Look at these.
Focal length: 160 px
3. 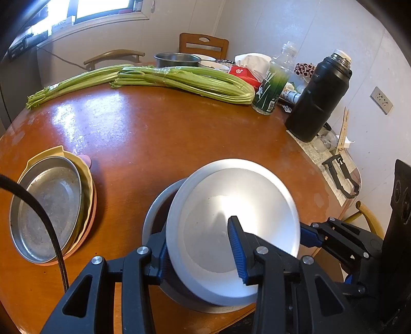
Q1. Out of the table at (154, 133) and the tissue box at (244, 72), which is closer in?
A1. table

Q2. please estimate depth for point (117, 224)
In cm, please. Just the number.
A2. 16.5

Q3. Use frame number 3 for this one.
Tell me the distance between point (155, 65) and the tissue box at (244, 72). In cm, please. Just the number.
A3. 37.8

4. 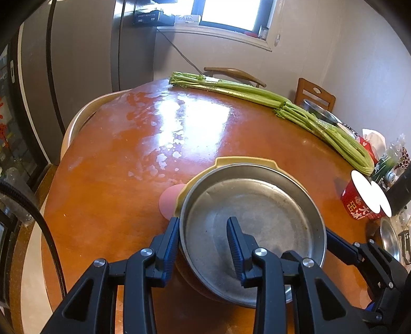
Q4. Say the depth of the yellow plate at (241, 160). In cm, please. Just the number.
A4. 17.8

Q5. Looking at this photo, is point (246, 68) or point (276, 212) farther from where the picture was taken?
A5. point (246, 68)

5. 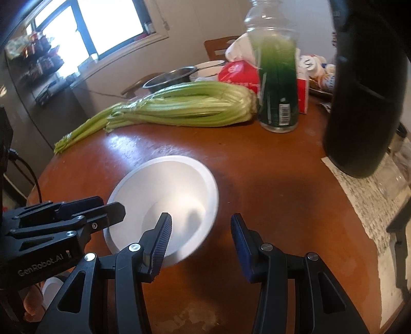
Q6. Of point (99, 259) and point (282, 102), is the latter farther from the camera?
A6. Yes.

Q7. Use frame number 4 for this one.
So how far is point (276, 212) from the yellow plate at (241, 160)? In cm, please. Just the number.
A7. 7.0

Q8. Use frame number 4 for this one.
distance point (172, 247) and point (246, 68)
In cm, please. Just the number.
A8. 140.6

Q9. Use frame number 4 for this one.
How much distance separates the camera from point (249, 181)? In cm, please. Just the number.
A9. 16.7

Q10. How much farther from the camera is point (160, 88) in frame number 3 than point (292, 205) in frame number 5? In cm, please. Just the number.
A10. 22.3

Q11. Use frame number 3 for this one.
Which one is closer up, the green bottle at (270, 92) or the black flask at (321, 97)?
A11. black flask

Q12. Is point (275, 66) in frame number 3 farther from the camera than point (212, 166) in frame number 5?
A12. Yes.

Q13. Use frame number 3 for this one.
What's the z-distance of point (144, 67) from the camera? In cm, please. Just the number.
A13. 34.0

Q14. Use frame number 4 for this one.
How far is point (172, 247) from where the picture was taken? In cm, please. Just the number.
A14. 8.6

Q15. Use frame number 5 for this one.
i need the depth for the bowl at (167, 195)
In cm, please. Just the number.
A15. 16.9

